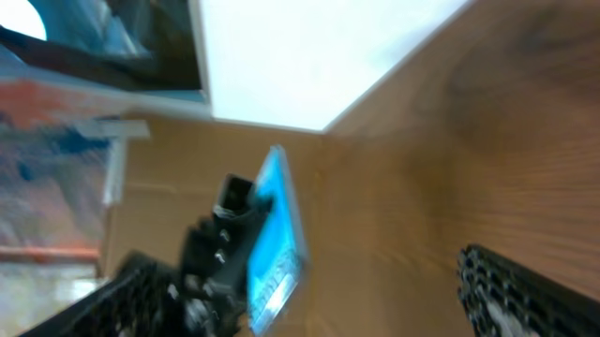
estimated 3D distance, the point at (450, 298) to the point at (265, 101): 59.9 cm
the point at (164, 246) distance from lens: 83.2 cm
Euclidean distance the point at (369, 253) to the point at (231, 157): 50.8 cm
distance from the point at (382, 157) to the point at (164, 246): 63.0 cm
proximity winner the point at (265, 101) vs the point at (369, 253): the point at (369, 253)
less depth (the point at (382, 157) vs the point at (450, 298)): the point at (450, 298)
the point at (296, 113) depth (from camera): 86.7 cm
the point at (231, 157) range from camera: 91.5 cm
